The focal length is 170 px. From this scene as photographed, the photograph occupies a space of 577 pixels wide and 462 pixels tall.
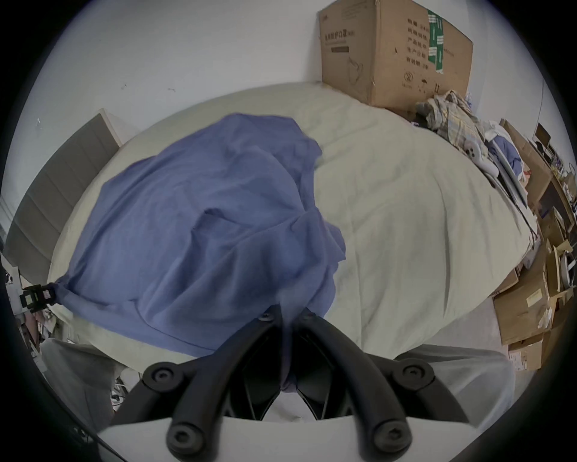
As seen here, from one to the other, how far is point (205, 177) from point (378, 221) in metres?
0.250

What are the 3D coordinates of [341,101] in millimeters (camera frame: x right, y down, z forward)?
(181, -442, 454)

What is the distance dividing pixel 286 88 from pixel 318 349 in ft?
3.019

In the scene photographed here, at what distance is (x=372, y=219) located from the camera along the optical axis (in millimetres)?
184

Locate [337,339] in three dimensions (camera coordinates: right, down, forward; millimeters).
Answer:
(22, 48, 65)

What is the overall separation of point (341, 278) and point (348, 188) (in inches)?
4.72

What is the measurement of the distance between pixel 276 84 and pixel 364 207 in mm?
1018

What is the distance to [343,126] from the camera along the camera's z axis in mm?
321

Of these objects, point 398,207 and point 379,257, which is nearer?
point 379,257

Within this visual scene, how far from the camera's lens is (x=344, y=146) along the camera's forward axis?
26.9cm

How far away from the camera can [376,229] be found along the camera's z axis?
177 mm

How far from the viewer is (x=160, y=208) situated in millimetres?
220

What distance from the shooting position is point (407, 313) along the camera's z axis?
0.125 m

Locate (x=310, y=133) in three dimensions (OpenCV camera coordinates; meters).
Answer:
(0.043, -0.194, 0.303)

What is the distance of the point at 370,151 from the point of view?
260mm

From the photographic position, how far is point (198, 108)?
0.658 meters

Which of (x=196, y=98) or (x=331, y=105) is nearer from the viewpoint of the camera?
(x=331, y=105)

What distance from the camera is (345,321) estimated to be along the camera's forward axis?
0.133m

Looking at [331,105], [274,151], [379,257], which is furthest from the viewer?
[331,105]

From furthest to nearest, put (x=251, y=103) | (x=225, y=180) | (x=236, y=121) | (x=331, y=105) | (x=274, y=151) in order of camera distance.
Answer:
(x=251, y=103)
(x=331, y=105)
(x=236, y=121)
(x=274, y=151)
(x=225, y=180)

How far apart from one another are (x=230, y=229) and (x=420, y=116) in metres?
0.728

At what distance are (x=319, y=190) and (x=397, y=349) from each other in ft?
0.659

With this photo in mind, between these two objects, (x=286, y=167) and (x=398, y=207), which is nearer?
(x=398, y=207)
